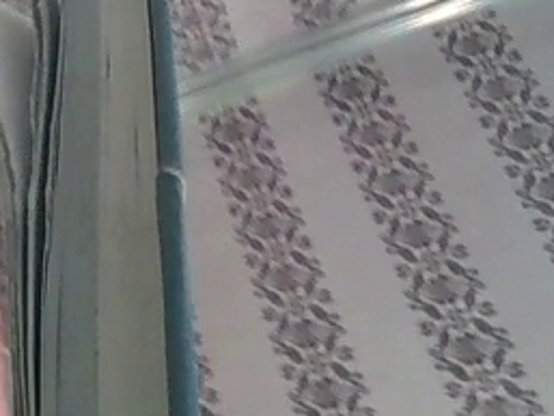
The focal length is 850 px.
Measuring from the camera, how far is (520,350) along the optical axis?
2.667 ft

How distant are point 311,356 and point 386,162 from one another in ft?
0.70

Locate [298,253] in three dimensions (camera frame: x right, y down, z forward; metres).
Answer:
(0.019, 0.045, 0.877)

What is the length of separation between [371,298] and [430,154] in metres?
0.16

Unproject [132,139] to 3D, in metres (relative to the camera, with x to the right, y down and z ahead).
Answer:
(-0.012, -0.006, 0.072)

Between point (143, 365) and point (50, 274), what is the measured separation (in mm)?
10

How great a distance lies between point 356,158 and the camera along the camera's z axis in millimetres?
910

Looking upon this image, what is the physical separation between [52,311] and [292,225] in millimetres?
827

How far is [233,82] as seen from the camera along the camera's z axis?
954mm

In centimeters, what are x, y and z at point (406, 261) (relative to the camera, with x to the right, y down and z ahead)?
(12.0, 5.1, 85.9)

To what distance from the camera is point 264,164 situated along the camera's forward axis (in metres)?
0.92

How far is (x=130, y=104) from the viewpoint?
0.07 metres

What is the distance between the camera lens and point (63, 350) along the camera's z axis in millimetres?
64

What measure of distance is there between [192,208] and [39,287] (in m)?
0.85

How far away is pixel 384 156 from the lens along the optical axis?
907 millimetres

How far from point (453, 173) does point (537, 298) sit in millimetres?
144

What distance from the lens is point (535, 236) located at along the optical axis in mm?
852

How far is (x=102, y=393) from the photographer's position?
0.06m
